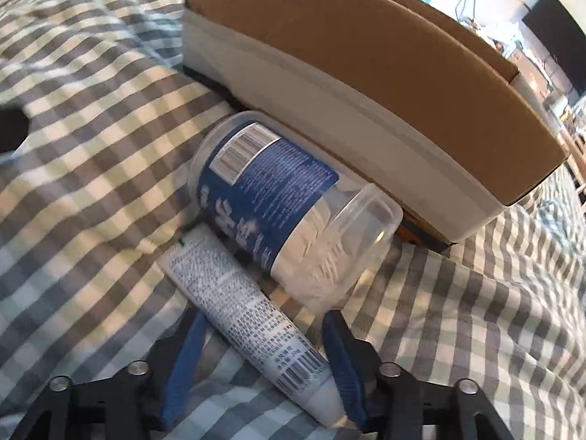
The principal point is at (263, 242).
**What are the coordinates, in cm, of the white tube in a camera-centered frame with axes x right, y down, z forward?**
(-2.9, 0.9, 12.2)

